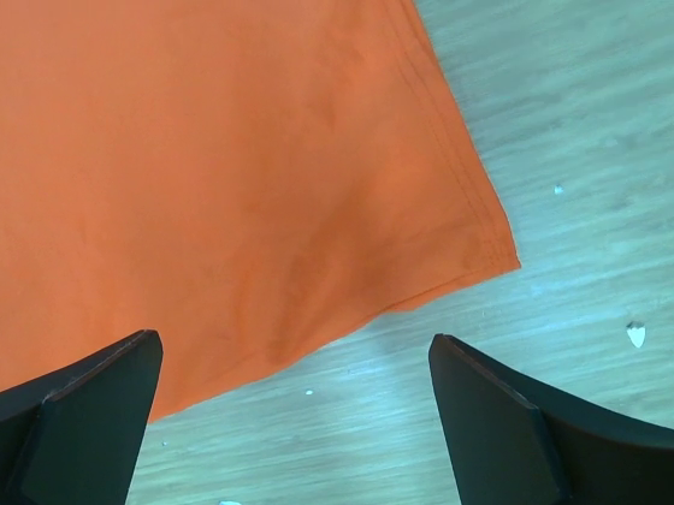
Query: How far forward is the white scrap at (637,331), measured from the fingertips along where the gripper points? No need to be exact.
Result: Approximately 6 cm
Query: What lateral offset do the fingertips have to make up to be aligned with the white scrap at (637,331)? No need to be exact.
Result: 19 cm right
